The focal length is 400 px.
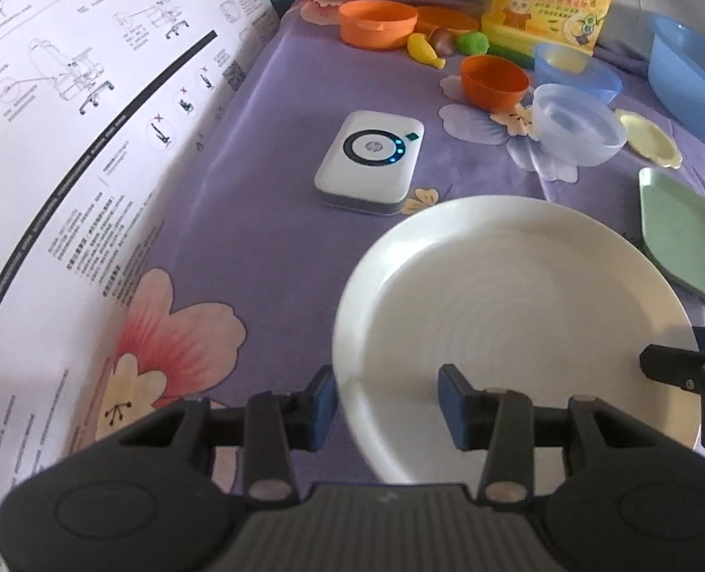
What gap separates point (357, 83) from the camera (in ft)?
1.130

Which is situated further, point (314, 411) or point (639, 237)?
point (639, 237)

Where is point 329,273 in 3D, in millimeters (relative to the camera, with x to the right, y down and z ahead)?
(-13, -7, 232)

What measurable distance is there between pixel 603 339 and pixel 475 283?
0.073 metres

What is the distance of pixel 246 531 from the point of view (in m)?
0.051

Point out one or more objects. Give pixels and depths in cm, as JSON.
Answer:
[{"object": "big printed sheet", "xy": [59, 120], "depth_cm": 21.2}, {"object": "large white plate", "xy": [513, 320], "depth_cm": 18.0}]

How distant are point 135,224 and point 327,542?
0.276 meters

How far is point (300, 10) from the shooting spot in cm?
44.0

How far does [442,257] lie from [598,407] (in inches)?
4.80

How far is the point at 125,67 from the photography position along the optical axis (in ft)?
0.861

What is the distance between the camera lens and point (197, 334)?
21.2cm

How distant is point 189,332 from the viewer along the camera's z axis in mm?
213

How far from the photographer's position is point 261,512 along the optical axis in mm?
56

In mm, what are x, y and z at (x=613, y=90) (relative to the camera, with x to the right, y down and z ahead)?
(274, -208, 320)

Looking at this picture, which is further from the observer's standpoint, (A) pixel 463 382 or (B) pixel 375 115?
(B) pixel 375 115

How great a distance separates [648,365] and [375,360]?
13.0cm

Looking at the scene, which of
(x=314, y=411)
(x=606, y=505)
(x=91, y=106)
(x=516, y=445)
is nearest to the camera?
(x=606, y=505)

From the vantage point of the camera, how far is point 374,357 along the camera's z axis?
170mm
